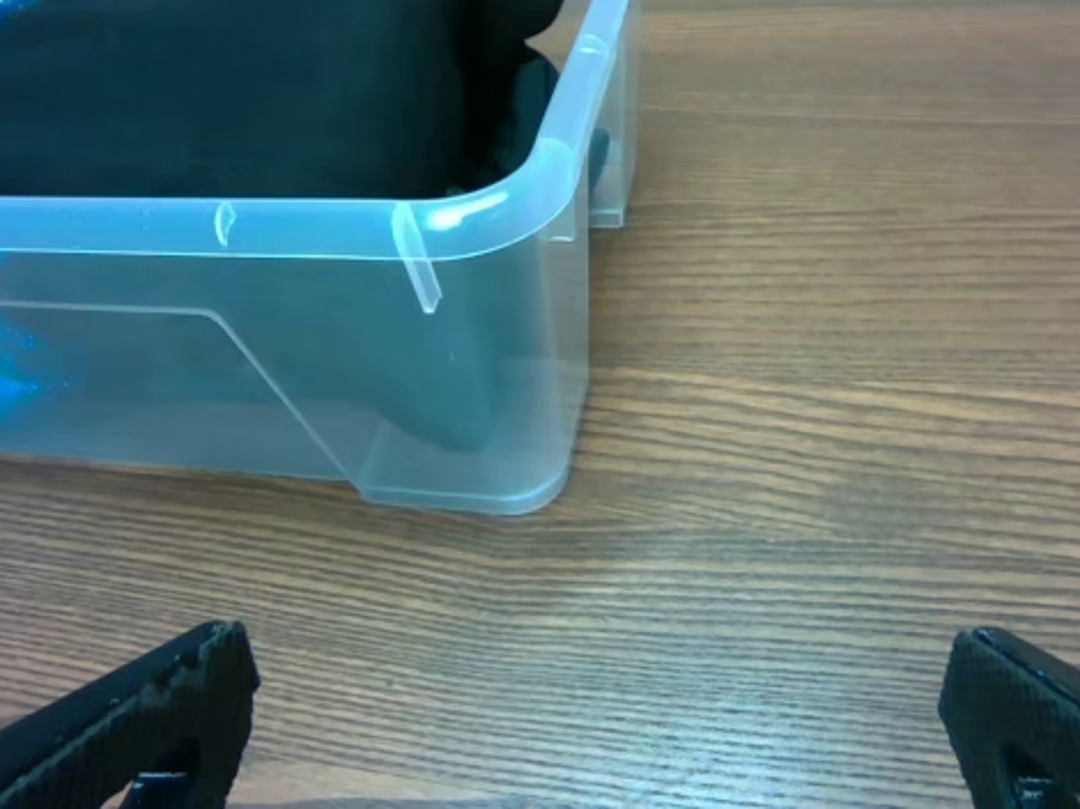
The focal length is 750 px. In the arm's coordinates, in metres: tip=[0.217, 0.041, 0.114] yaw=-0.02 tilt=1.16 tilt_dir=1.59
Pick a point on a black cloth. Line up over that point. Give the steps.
Black cloth: pixel (152, 88)
Spot straight below the gripper: below the picture
Error right in the picture: about -0.124 m
Error up in the picture: about 0.160 m
Picture right, in the arm's axes = (cos(yaw), sin(yaw)) = (cos(-0.02), sin(-0.02)) = (1.000, -0.020)
Picture up, in the arm's axes = (-sin(yaw), cos(yaw)) = (0.020, 1.000)
Move = error right * picture right + error up * picture up = -0.124 * (1.000, -0.020) + 0.160 * (0.020, 1.000) = (-0.121, 0.162) m
Goal = tip + move = (0.217, 0.041) + (-0.121, 0.162) = (0.096, 0.203) m
Distance to move = sqrt((-0.121)^2 + 0.162^2) = 0.202 m
Lined up before moving (within 0.02 m)? 0.202 >= 0.02, so no
